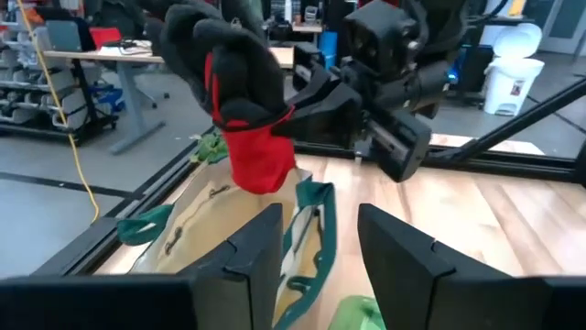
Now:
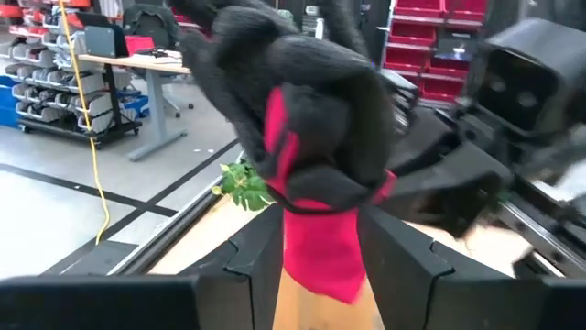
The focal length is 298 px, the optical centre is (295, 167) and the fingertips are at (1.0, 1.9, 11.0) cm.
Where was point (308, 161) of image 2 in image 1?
[231, 95]
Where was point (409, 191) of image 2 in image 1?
[303, 116]
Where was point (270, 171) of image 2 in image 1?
[209, 105]
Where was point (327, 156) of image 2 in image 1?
[244, 92]
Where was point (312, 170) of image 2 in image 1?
[233, 100]
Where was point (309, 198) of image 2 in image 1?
[235, 119]
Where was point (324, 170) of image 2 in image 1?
[241, 99]
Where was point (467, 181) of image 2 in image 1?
[338, 106]
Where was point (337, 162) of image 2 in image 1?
[250, 96]
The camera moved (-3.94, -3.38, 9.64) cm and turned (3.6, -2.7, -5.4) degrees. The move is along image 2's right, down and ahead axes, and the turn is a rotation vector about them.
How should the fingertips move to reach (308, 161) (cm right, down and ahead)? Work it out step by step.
Match in image 1: (231, 95)
Lens distortion: small
Corrected for the turn = (231, 95) rotated by (-3.6, 2.7, 5.4) degrees = (252, 110)
Disparity in x = 252 − 308 = -56 px
Pixels from centre = 252 − 295 = -43 px
Depth = (focal length × move right − pixels from centre × move ahead) / disparity = (298 × (-3.94) − (-43) × 9.64) / (-56) = (-1174.12 − (-414.52)) / (-56) = -759.6 / (-56) = 13.6 cm
Right of the camera = (x − centre x) × depth / focal length = (308 − 295) × 13.6 / 298 = 0.6 cm
Down from the camera = (y − centre y) × depth / focal length = (161 − 167) × 13.6 / 298 = -0.3 cm
Offset = (right, down, depth) − fingertips = (0.6, -0.3, 13.6) − (1.0, 1.9, 11.0) = (-0.4, -2.2, 2.6) cm
Would closing now pinch that exact spot? no
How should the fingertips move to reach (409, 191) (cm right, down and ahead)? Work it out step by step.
Match in image 1: (303, 116)
Lens distortion: small
Corrected for the turn = (303, 116) rotated by (-3.6, 2.7, 5.4) degrees = (321, 137)
Disparity in x = 321 − 409 = -88 px
Pixels from centre = 321 − 295 = 26 px
Depth = (focal length × move right − pixels from centre × move ahead) / disparity = (298 × (-3.94) − 26 × 9.64) / (-88) = (-1174.12 − 250.64) / (-88) = -1424.76 / (-88) = 16.2 cm
Right of the camera = (x − centre x) × depth / focal length = (409 − 295) × 16.2 / 298 = 6.2 cm
Down from the camera = (y − centre y) × depth / focal length = (191 − 167) × 16.2 / 298 = 1.3 cm
Offset = (right, down, depth) − fingertips = (6.2, 1.3, 16.2) − (1.0, 1.9, 11.0) = (5.2, -0.6, 5.2) cm
Would closing now pinch that exact spot? no
